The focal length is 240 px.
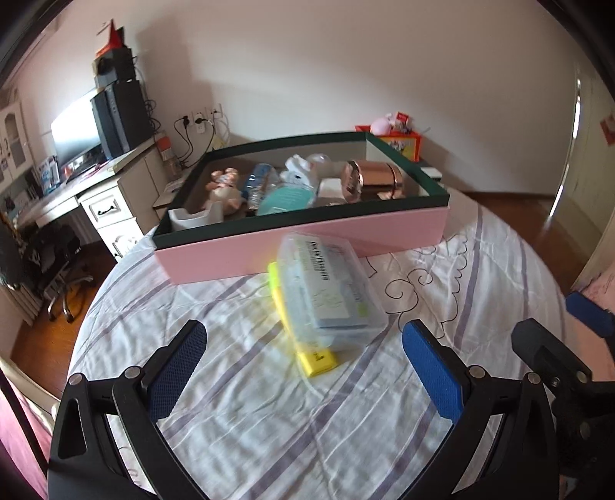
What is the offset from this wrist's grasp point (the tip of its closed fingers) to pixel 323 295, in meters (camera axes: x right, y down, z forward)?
(0.013, -0.010, 0.007)

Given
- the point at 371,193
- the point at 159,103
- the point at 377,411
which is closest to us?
the point at 377,411

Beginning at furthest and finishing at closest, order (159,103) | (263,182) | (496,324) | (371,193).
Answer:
(159,103) > (263,182) > (371,193) > (496,324)

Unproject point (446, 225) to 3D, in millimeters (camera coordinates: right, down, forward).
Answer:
(167, -32, 237)

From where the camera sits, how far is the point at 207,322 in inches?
6.99

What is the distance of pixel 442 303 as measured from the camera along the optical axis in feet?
0.548

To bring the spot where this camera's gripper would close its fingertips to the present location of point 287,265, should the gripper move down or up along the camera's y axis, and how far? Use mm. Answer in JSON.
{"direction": "up", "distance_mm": 27}

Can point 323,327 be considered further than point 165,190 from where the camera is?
No

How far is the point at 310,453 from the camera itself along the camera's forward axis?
0.101 m

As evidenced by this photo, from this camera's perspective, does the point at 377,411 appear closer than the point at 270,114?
Yes

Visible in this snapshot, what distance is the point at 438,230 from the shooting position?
0.207 m

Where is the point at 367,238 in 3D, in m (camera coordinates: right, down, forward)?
(0.057, -0.013, 0.202)

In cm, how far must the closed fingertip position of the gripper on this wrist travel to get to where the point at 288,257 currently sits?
4.8

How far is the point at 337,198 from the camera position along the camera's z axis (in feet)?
0.810

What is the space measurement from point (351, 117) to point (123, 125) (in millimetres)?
1182

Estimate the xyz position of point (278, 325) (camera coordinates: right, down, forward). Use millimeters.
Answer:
(-18, 54, 172)

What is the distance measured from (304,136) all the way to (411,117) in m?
1.207

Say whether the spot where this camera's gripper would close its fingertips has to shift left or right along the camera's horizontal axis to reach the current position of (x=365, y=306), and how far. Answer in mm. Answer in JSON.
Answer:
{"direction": "right", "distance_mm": 40}

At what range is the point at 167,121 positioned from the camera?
1031mm

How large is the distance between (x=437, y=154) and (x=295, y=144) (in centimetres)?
141.4

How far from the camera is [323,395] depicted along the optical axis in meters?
0.130

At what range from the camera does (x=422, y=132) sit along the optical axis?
3.973ft

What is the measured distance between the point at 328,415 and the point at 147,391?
0.107m

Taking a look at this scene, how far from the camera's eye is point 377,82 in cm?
101.3

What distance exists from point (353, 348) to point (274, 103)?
1.268 m

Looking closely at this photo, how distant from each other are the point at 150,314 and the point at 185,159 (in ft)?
4.194

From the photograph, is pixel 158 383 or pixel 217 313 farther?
pixel 217 313
